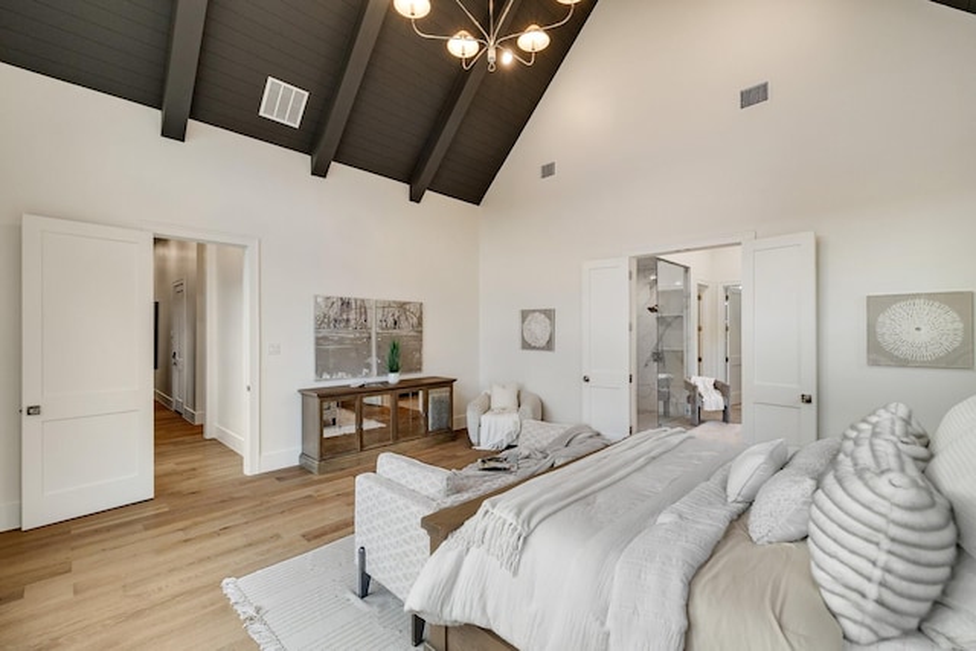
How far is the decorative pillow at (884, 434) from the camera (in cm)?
175.0
